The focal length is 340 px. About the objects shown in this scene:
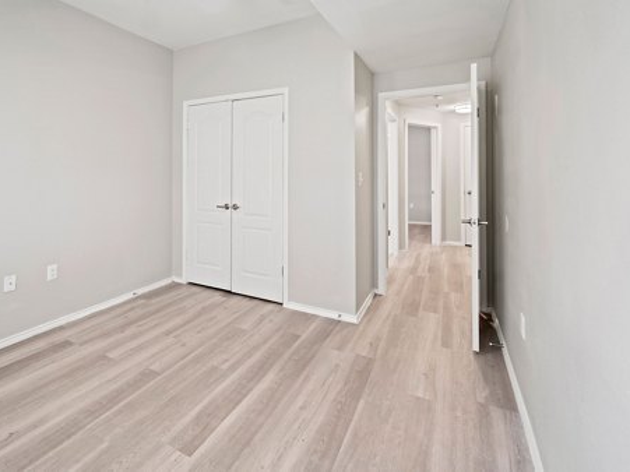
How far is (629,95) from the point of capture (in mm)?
804

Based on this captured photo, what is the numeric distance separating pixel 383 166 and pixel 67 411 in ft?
11.2

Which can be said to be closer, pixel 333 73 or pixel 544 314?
pixel 544 314

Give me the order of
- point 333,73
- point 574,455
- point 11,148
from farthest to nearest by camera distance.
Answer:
1. point 333,73
2. point 11,148
3. point 574,455

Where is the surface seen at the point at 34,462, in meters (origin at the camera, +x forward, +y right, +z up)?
(1.40, -1.26, -1.02)

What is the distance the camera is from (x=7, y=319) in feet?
7.91

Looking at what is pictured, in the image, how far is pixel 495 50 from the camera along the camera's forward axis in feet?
9.88

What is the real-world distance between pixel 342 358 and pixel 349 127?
1.93 m

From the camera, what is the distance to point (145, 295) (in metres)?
3.58

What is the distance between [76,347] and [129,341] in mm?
380

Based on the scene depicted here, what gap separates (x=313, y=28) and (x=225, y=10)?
0.81 m

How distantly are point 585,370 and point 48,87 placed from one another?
12.2ft

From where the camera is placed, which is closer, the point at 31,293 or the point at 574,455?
the point at 574,455

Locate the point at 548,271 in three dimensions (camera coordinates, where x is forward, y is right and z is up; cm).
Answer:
(147, 93, -14)

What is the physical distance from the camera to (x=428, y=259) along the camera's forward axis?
5.79 m

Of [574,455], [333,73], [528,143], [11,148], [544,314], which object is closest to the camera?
[574,455]

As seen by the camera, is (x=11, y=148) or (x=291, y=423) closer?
(x=291, y=423)

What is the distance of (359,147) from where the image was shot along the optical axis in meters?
3.22

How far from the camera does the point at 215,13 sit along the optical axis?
304 cm

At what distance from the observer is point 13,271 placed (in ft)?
7.99

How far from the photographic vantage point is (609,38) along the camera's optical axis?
2.93 feet

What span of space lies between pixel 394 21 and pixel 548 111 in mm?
1533

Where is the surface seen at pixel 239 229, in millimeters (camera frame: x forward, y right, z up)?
(3677, -849, 68)
